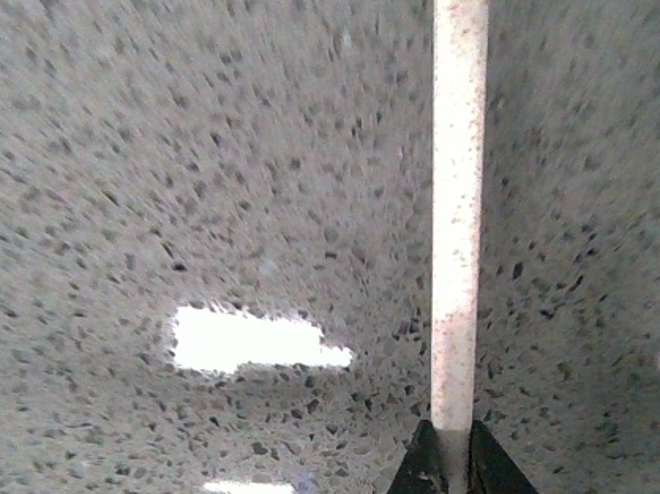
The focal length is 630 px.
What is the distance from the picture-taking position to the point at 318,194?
0.413ft

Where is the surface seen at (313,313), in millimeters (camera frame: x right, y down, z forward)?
(-3, 14, 128)

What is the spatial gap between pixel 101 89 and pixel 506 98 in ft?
0.260

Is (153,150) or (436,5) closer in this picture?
(436,5)

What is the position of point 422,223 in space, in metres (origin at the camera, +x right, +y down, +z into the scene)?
(0.018, -0.005, 0.123)

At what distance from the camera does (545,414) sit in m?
0.122

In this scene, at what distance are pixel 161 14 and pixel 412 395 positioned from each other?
0.296 feet

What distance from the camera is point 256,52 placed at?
4.94 inches

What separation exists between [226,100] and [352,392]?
0.064m

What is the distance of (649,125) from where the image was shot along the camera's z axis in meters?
0.115

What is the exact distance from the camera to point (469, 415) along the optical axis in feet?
0.300

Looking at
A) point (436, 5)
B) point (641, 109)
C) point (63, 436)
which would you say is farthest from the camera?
point (63, 436)

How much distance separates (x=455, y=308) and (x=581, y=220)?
46 mm

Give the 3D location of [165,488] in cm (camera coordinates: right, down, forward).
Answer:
(-3.6, 5.3, 13.7)

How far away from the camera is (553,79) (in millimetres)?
117

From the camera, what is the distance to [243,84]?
4.98 inches

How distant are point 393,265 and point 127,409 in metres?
0.066

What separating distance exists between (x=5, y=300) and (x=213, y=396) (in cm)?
4.9

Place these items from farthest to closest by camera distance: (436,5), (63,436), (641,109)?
(63,436) > (641,109) > (436,5)

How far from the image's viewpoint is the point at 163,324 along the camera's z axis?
0.438 ft

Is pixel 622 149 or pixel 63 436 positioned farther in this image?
pixel 63 436

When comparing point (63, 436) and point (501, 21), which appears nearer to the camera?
point (501, 21)

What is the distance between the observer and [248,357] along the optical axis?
5.16 inches
